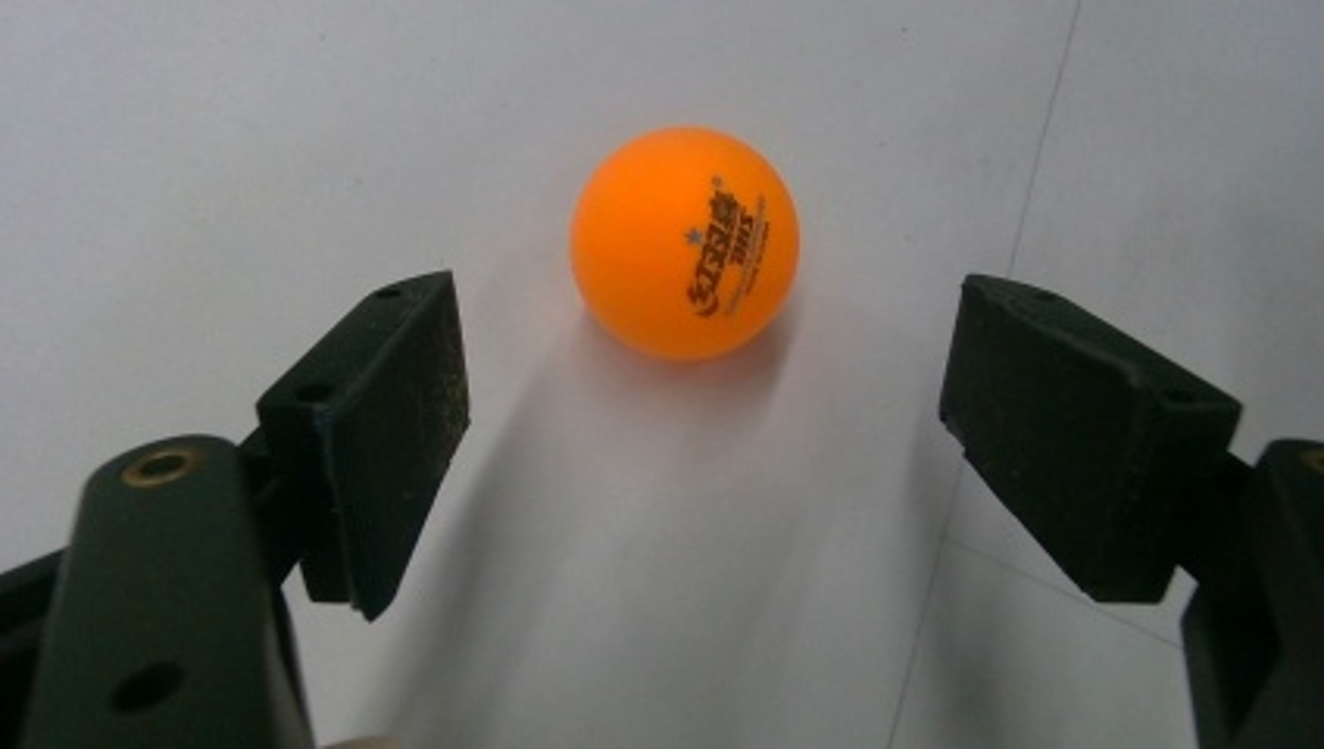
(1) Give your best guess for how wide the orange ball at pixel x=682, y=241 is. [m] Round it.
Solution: 0.04 m
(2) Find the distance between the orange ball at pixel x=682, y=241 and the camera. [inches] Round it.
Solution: 4 in
